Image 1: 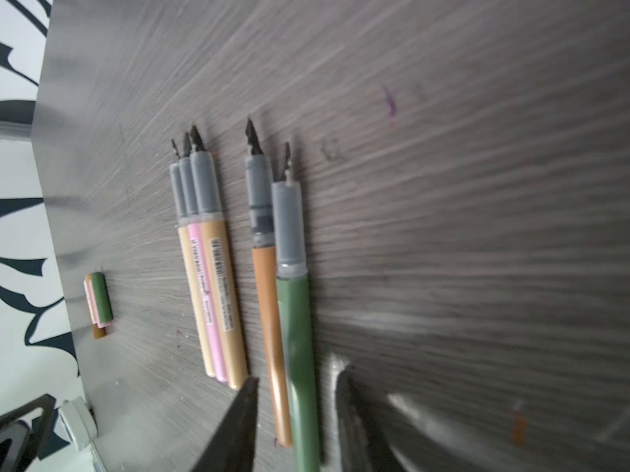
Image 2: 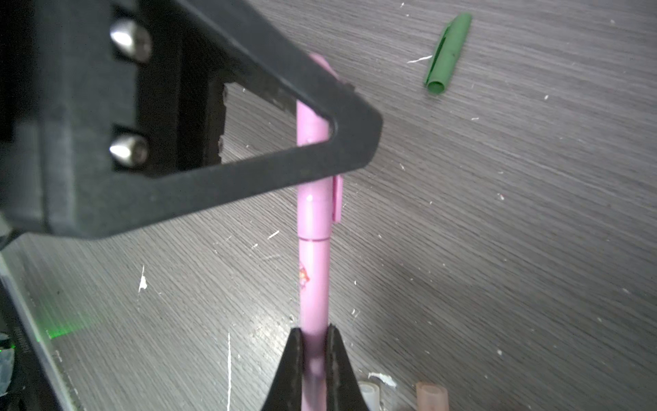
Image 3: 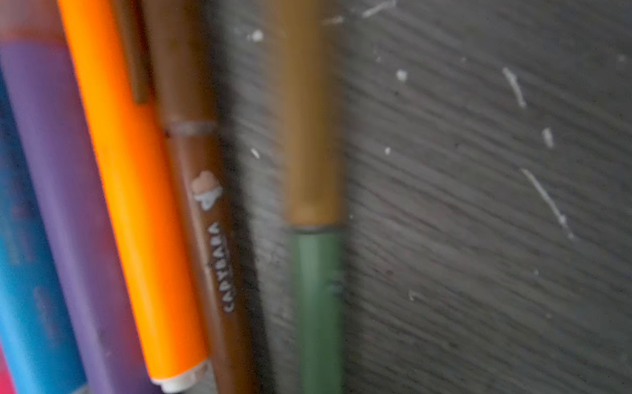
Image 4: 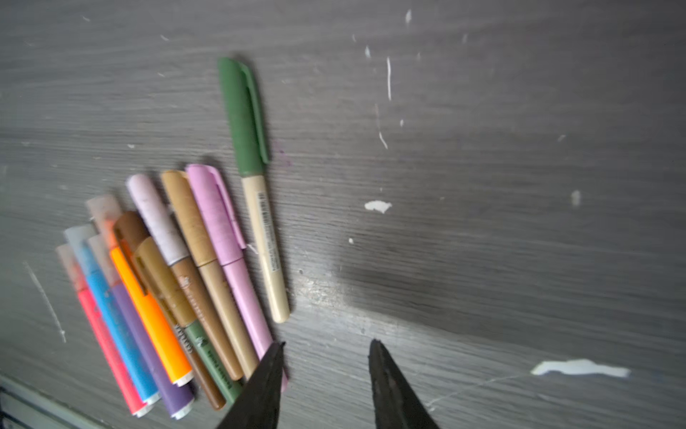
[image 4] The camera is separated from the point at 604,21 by 9.1cm.
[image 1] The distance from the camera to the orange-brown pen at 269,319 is 10.5cm.
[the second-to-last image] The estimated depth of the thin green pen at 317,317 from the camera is 8.1cm.
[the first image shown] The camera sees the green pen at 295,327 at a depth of 9.6cm.
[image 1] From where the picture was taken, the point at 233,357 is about 12.7cm away.
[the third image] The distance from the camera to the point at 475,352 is 8.5cm.
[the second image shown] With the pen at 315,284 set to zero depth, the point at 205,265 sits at 10.8cm.
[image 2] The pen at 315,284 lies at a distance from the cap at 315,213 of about 2.5cm.
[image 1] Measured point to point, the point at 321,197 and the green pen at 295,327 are 4.5cm apart.
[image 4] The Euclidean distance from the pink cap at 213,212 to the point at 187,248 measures 3.9cm.
